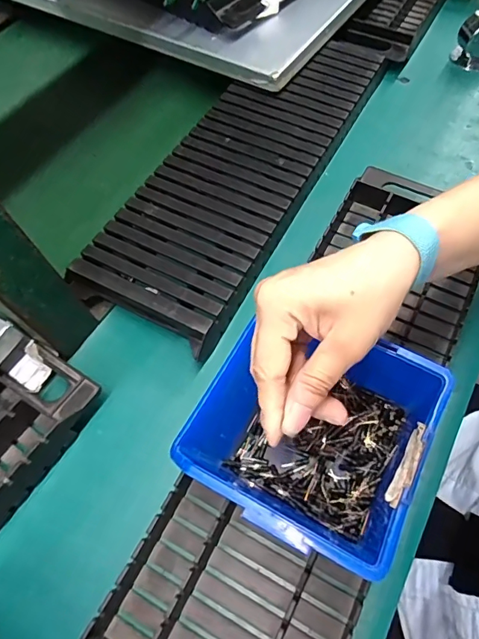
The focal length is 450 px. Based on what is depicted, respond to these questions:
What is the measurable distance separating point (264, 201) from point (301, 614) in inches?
12.43

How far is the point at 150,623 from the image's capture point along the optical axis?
30.7cm

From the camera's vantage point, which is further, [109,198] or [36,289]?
[109,198]

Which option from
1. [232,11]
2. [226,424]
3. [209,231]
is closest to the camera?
[226,424]

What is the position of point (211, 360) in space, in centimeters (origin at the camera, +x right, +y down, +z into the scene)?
(-2.0, 3.2, 38.0)

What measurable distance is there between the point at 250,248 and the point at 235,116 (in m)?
0.17

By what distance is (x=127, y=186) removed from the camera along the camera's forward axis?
496mm

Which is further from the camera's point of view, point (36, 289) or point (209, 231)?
point (209, 231)

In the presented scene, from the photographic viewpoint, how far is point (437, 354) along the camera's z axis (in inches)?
14.02

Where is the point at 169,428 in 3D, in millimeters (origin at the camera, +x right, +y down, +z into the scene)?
(-51, 82, 363)

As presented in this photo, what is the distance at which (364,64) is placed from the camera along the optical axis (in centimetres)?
48.4

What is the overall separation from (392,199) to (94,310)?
284 millimetres

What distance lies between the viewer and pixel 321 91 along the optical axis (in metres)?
0.47

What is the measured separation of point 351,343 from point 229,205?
235 millimetres

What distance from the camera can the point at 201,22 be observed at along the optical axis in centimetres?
50.1

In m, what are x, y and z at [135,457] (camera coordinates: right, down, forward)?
(-0.074, 0.101, 0.357)

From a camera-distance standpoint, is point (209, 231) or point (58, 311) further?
point (209, 231)

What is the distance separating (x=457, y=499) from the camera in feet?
1.38

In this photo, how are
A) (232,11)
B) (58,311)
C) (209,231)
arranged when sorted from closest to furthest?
(58,311) < (209,231) < (232,11)

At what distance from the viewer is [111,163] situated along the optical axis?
1.683 ft

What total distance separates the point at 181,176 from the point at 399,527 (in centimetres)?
34.4

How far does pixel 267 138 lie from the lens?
44.1 cm

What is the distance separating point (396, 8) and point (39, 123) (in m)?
0.50
